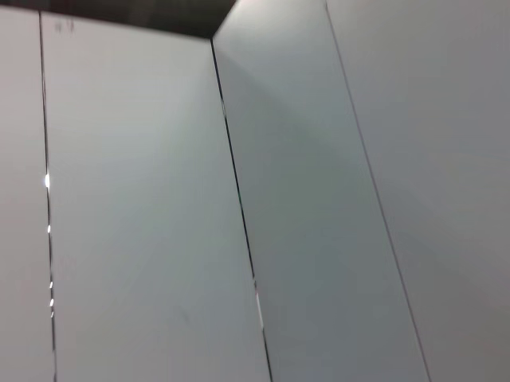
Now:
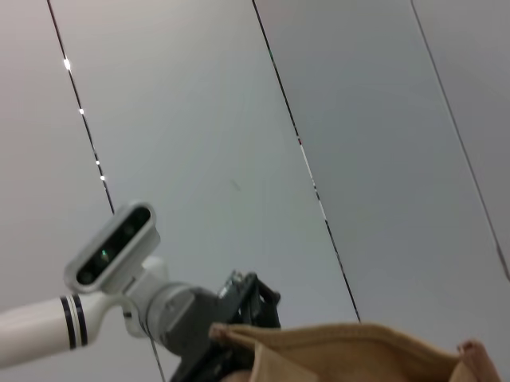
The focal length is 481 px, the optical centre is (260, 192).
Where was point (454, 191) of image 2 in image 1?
[403, 341]
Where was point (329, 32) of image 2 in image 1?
[299, 181]
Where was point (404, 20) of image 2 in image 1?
[366, 179]
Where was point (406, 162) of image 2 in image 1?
[359, 308]
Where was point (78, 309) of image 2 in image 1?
out of view
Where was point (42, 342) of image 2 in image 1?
out of view
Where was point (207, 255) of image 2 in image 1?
out of view
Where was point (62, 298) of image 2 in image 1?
out of view
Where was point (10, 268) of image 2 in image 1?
out of view
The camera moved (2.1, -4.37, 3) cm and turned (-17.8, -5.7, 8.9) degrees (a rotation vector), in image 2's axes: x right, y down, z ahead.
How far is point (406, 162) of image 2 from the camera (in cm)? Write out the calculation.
In image 1: (359, 308)
Lens distortion: small
Corrected for the turn = (359, 308) rotated by (17.8, 5.7, -8.9) degrees = (413, 137)
Disparity in y = 137 − 162 = -25 px
Pixels from centre = 137 − 192 = -55 px
Depth = (focal length × move down − pixels from centre × move ahead) / disparity = (481 × (-4.37) − (-55) × 3) / (-25) = (-2101.97 − (-165)) / (-25) = -1936.97 / (-25) = 77.5 cm
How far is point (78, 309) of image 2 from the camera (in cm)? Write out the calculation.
In image 1: out of view, so can't triangulate
Estimated depth ≈ 47.2 cm
